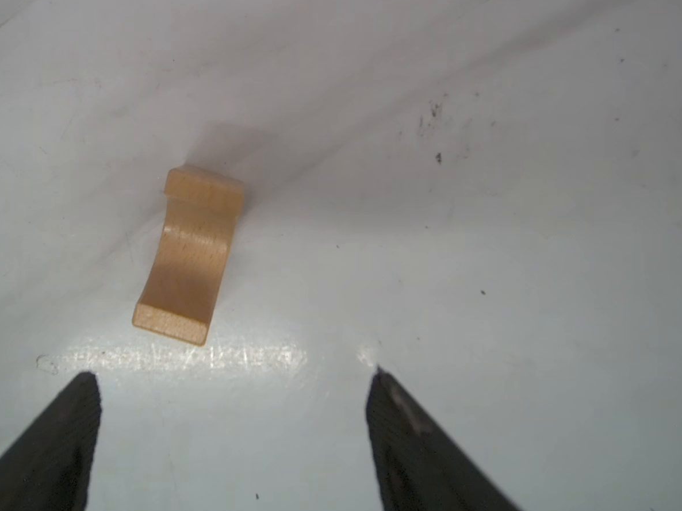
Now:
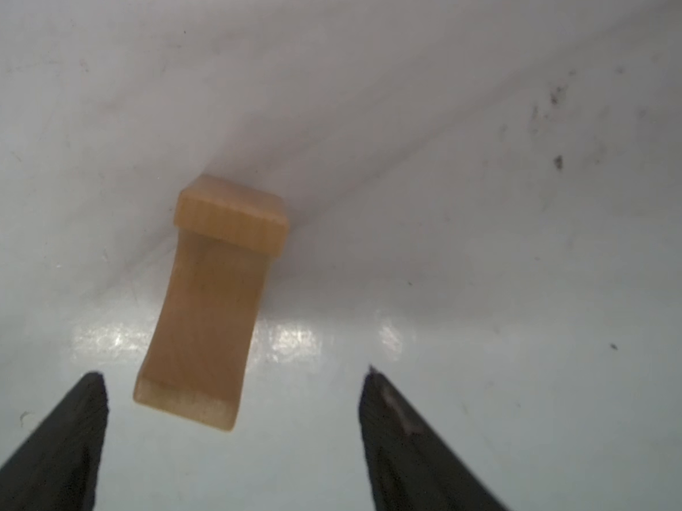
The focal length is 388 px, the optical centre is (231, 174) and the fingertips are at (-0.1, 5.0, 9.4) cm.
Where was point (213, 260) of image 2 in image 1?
[192, 226]
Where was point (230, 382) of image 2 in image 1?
[204, 312]
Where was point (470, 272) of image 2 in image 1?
[380, 238]
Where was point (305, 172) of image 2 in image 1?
[260, 163]
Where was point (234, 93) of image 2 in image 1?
[209, 105]
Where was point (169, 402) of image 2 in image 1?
[158, 323]
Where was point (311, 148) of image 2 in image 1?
[265, 145]
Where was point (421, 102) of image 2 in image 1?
[343, 113]
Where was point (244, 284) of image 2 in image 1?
[215, 243]
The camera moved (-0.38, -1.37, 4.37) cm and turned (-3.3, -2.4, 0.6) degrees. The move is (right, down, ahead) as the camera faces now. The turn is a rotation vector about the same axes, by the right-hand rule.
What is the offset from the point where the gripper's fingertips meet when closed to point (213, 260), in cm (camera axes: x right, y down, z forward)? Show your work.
Match in image 1: (192, 226)
Lens distortion: small
With the camera's turn undone = (192, 226) rotated by (3.3, 2.4, -0.6) degrees = (209, 204)
Parallax in y = 204 - 260 = -56 px
Pixels from centre = 204 - 174 = 30 px
Depth = (focal length × move down - pixels from centre × move ahead) / parallax = (388 × (-1.37) - 30 × 4.37) / (-56) = (-531.56 - 131.1) / (-56) = -662.66 / (-56) = 11.8 cm
Right of the camera = (x - centre x) × depth / focal length = (213 - 231) × 11.8 / 388 = -0.5 cm
Down from the camera = (y - centre y) × depth / focal length = (260 - 174) × 11.8 / 388 = 2.6 cm
Offset = (right, down, depth) - fingertips = (-0.5, 2.6, 11.8) - (-0.1, 5.0, 9.4) = (-0.4, -2.4, 2.4) cm
Between the fingers? no
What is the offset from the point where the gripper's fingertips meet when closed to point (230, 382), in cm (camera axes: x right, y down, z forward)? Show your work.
Match in image 1: (204, 312)
Lens distortion: small
With the camera's turn undone = (204, 312) rotated by (3.3, 2.4, -0.6) degrees = (222, 287)
Parallax in y = 287 - 382 = -95 px
Pixels from centre = 287 - 174 = 113 px
Depth = (focal length × move down - pixels from centre × move ahead) / parallax = (388 × (-1.37) - 113 × 4.37) / (-95) = (-531.56 - 493.81) / (-95) = -1025.37 / (-95) = 10.8 cm
Right of the camera ≈ 0.0 cm
Down from the camera ≈ 5.5 cm
Offset = (right, down, depth) - fingertips = (0.0, 5.5, 10.8) - (-0.1, 5.0, 9.4) = (0.1, 0.5, 1.4) cm
Between the fingers? maybe
